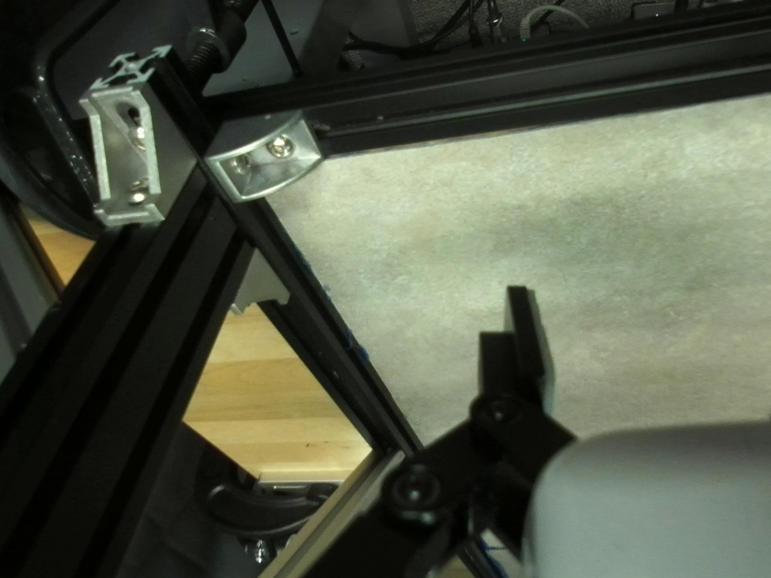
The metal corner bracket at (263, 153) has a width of 3 cm.
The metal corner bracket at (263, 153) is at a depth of 19 cm.
